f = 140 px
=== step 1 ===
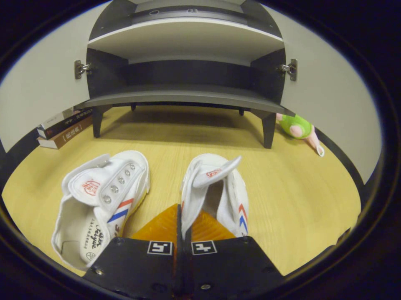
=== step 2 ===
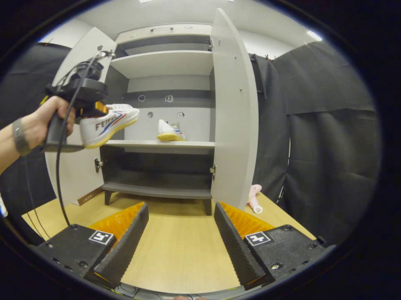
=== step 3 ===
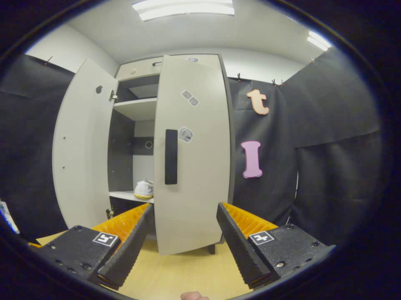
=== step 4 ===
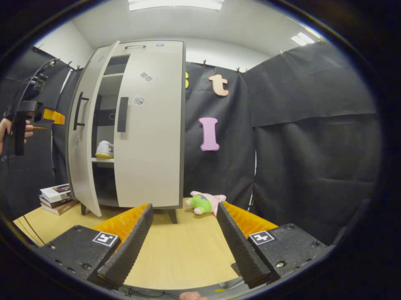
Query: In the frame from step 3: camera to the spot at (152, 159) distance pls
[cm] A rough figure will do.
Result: 74 centimetres.
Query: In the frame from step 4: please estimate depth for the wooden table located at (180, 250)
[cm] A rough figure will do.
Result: 34 centimetres.
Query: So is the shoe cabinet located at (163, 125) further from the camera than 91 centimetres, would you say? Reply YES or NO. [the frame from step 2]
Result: NO.
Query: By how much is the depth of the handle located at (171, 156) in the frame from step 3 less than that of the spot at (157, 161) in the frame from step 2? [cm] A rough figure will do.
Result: 38 centimetres.
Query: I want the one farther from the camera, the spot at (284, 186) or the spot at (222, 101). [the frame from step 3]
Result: The spot at (284, 186).
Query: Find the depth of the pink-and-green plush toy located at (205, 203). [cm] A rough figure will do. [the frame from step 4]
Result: 69 centimetres.
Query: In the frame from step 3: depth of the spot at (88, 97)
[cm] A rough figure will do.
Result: 32 centimetres.
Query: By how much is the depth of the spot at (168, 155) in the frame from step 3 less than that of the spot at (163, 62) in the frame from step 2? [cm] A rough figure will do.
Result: 19 centimetres.
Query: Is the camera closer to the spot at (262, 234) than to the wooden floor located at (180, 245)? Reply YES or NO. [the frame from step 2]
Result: YES.
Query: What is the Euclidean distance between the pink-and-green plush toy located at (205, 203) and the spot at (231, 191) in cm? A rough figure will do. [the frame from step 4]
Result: 57 centimetres.
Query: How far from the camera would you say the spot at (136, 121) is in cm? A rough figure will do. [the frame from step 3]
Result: 76 centimetres.
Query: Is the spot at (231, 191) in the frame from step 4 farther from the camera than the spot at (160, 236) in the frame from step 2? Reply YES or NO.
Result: YES.
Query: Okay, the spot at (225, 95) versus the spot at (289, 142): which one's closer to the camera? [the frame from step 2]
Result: The spot at (225, 95).
